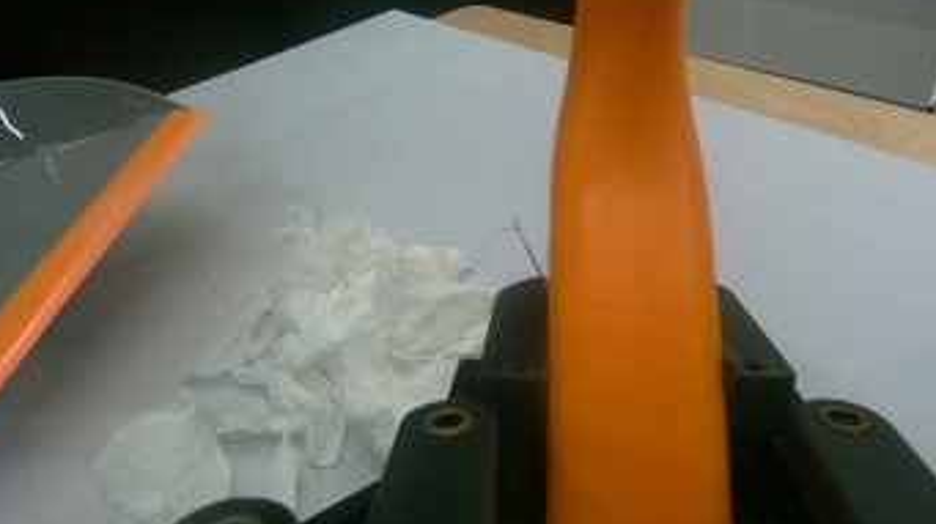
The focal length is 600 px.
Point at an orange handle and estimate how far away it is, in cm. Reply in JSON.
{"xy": [640, 497], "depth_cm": 7.0}
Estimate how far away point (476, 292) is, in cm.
23.1
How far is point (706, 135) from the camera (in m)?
0.359
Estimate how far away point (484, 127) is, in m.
0.388
